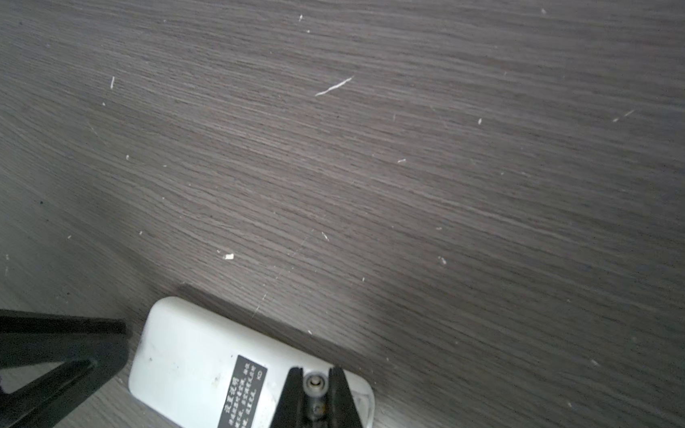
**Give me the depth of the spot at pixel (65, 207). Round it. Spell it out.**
nineteen centimetres

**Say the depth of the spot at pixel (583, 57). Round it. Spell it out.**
fifteen centimetres

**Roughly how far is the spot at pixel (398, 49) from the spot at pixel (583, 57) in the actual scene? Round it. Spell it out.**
nine centimetres

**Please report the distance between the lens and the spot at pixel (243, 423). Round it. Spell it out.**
twelve centimetres

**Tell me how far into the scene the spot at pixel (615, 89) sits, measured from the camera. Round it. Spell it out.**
fourteen centimetres

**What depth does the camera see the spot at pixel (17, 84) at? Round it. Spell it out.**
twenty-three centimetres

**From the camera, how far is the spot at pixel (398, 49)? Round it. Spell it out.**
seventeen centimetres

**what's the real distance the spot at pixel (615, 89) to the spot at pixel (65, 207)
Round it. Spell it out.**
thirty-five centimetres

